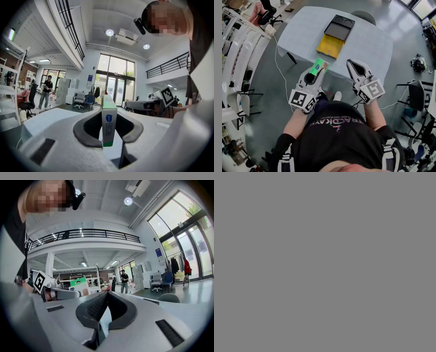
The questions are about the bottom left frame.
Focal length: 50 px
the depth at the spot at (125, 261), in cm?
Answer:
492.0 cm
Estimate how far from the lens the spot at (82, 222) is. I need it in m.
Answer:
3.309 m
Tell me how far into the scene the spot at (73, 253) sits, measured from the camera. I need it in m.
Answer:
2.552 m
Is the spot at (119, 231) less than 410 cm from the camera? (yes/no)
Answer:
Yes
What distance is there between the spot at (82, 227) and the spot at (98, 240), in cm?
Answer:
347.6 cm
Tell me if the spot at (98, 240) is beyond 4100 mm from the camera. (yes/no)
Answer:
No
